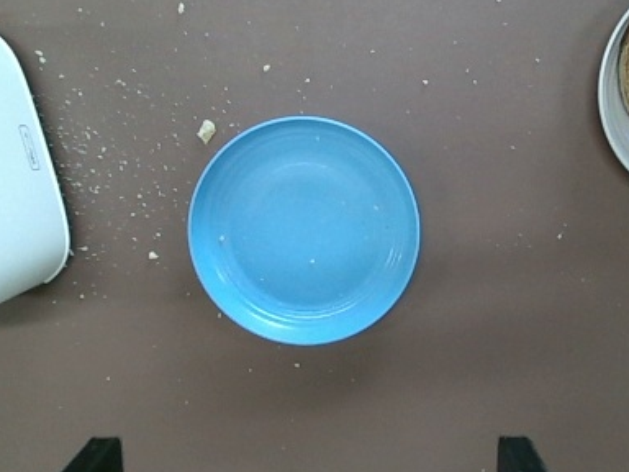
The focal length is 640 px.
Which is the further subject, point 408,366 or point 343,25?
point 408,366

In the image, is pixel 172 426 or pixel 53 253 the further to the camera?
pixel 172 426

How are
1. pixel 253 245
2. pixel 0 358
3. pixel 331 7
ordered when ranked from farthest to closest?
pixel 0 358 > pixel 253 245 > pixel 331 7

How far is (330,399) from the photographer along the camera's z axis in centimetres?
59.7

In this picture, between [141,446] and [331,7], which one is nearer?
[331,7]

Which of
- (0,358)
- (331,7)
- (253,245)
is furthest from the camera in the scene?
(0,358)

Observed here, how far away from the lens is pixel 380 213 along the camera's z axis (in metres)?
0.552

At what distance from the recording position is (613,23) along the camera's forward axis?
52.0cm

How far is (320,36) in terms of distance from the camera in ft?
1.762

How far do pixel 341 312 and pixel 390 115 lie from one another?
0.178 meters

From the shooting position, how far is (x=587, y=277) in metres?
0.561

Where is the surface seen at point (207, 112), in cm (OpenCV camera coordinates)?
(-9.3, -10.8, 55.5)

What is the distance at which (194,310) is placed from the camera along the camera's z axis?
23.19 inches

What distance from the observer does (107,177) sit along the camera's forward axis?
1.873ft

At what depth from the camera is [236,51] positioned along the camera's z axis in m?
0.544

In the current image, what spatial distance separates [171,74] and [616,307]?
17.67 inches

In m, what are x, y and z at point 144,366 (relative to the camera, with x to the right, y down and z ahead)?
(-0.156, 0.120, 0.602)

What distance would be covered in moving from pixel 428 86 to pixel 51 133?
0.332 metres

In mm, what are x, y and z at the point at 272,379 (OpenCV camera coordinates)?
(-38, 132, 597)

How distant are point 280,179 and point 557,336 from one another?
0.951ft

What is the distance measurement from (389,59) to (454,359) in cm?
27.7

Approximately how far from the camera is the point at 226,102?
0.552 metres

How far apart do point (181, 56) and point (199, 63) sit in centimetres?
1.6
